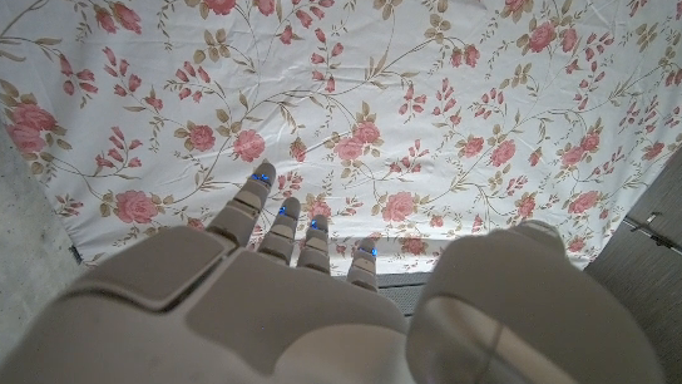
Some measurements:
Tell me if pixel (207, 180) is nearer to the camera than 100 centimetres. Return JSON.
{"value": true}
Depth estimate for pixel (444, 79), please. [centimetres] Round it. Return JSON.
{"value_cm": 57}
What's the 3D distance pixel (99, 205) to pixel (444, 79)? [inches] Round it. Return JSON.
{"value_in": 29}
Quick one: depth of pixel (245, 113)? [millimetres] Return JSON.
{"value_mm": 522}
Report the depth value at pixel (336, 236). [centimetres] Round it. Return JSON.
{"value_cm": 73}
